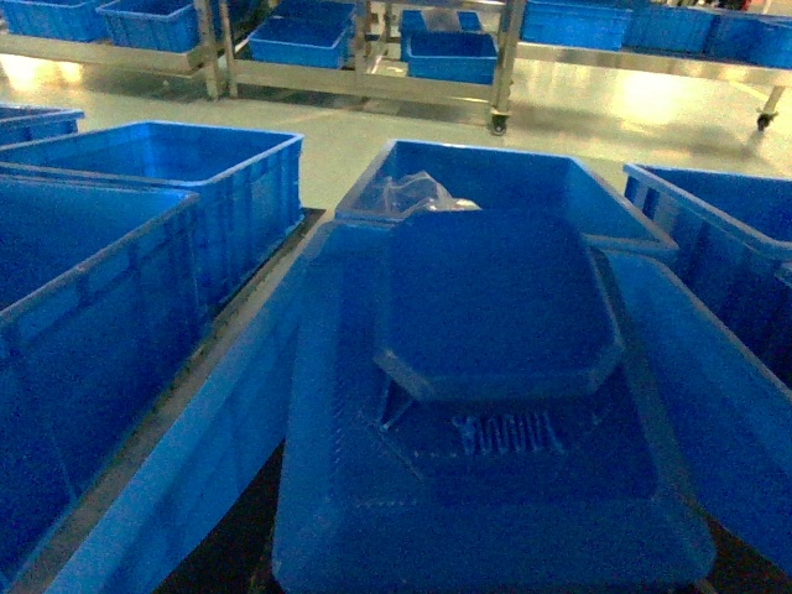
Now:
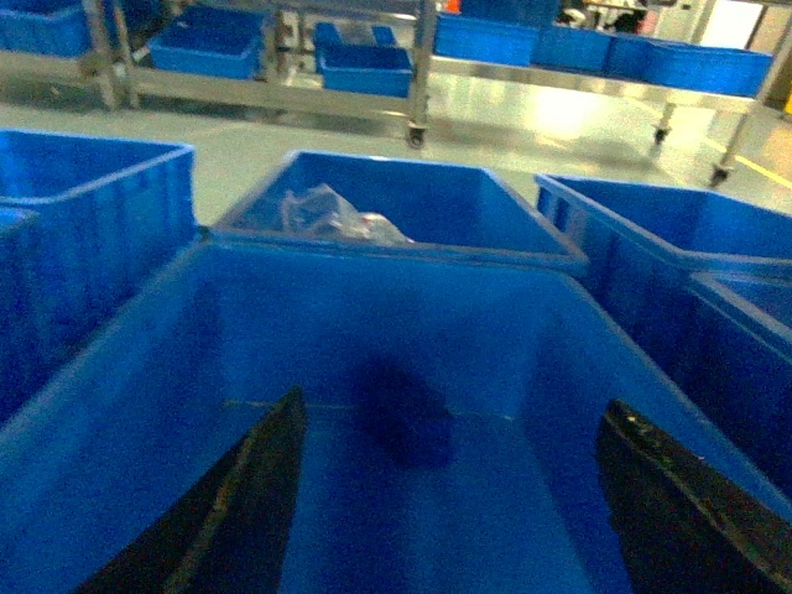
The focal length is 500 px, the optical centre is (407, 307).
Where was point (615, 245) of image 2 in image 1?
[705, 234]
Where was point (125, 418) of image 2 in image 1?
[288, 358]
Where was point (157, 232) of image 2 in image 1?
[272, 212]
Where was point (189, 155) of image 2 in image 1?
[299, 143]
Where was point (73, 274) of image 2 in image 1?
[215, 246]
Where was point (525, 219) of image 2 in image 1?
[614, 207]
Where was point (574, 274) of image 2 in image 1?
[664, 260]
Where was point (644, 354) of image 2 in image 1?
[729, 331]
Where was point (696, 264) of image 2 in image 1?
[788, 254]
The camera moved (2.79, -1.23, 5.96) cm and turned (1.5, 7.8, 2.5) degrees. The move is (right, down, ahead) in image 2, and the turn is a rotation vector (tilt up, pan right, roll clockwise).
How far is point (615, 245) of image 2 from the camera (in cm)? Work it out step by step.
In image 1: (705, 234)
Lens distortion: small
Without the rotation = (705, 234) rotated by (-1.5, -7.8, -2.5) degrees = (615, 241)
Shift in y = 241 - 245 = -4 px, too small to triangulate
Estimated depth ~ 60.7 cm
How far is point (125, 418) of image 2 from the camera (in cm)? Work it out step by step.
In image 1: (288, 358)
Lens distortion: small
Without the rotation = (288, 358) rotated by (-1.5, -7.8, -2.5) degrees = (215, 381)
Shift in x = 215 - 125 = 90 px
Pixels from centre = 215 - 407 = -192 px
Depth = (focal length * move right - pixels from centre * move ahead) / shift = (500 * 2.79 - (-192) * 5.96) / 90 = (1395 - (-1144.32)) / 90 = 2539.32 / 90 = 28.2 cm
